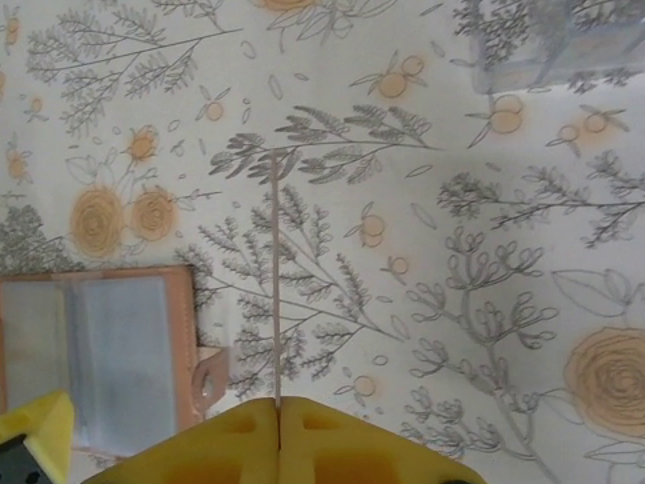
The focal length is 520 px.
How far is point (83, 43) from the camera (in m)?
0.302
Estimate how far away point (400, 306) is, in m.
0.219
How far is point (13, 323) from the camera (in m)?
0.329
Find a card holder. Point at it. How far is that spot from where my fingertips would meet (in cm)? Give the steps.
Where the fingertips would meet: pixel (278, 424), depth ≈ 9.3 cm
Card holder: pixel (103, 336), depth ≈ 29.4 cm
Ahead = object depth − fingertip depth = 29.4 − 9.3 = 20.1 cm
Right of the fingertips ≈ -9.7 cm
Down from the fingertips ≈ 2.7 cm
Total distance = √(ahead² + right² + down²) = √(20.1² + (-9.7)² + 2.7²) = 22.5 cm
